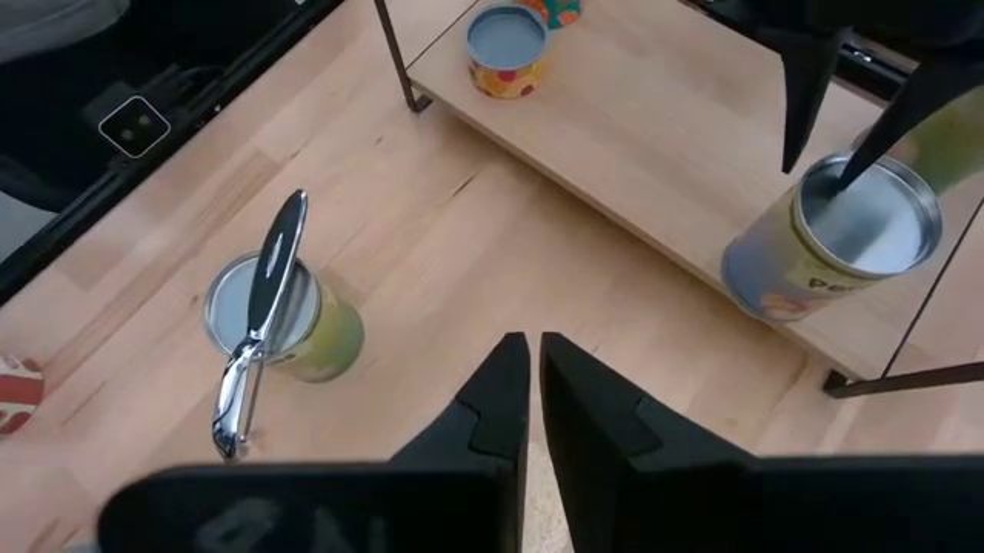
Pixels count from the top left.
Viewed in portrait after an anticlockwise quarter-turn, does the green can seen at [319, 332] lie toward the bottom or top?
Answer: Bottom.
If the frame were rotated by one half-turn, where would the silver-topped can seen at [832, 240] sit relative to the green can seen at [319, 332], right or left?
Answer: Left.
